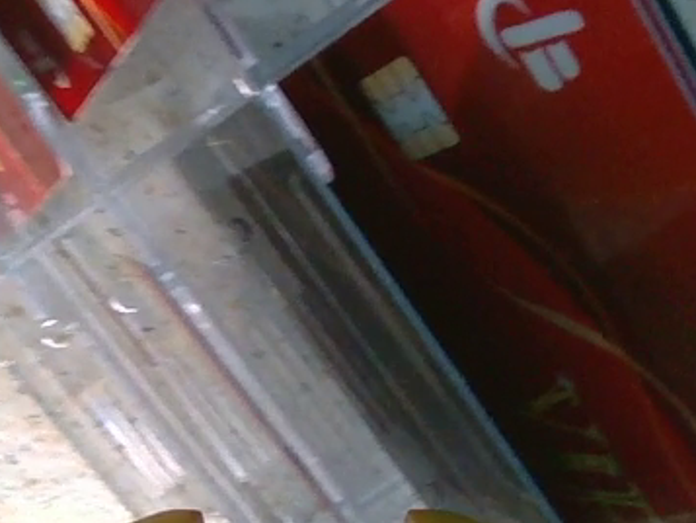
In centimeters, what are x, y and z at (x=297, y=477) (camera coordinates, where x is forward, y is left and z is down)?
(18.8, 1.3, 5.3)

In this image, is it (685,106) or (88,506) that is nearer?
(685,106)

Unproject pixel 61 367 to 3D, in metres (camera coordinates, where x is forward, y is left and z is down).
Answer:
(0.175, 0.068, 0.025)

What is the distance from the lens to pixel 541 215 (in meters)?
0.081

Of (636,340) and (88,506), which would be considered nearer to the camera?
(636,340)

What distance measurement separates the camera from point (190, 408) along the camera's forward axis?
181 mm

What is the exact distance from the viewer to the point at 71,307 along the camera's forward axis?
0.172 m

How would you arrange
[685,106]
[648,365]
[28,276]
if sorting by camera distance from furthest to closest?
1. [28,276]
2. [648,365]
3. [685,106]

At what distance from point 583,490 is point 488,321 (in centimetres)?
2.9

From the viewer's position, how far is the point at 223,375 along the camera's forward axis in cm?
18.0

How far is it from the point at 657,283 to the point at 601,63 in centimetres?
2.3

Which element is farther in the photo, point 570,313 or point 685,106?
point 570,313

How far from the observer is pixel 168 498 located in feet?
0.608

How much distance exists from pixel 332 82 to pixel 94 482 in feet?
0.436

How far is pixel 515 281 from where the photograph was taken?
0.090 metres

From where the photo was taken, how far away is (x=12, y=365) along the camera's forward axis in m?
0.174

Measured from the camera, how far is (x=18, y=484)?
180 mm

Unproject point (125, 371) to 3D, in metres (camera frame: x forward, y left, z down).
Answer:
(0.177, 0.053, 0.026)

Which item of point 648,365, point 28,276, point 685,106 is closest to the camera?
point 685,106

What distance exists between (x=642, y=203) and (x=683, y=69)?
14mm

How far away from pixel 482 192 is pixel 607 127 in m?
0.018

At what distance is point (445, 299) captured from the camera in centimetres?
10.2
